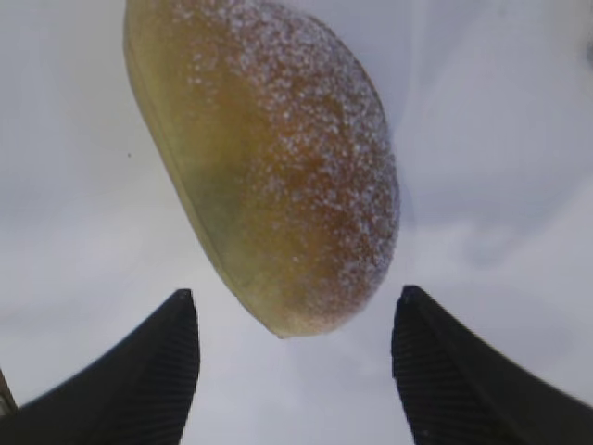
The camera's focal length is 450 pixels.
Q: Would you say the spot at pixel column 12, row 373 is behind the bread seen at column 278, row 176, depth-wise, from the camera's view? Write 1 for yes and 0 for no.
A: 1
Q: What depth would a depth sensor at the camera report for the spot at pixel column 170, row 133, in mm? No need to be exact.
A: 113
Q: The spot at pixel column 547, row 202 is how far from the bread seen at column 278, row 176, in mm? No need to be exact.
A: 127
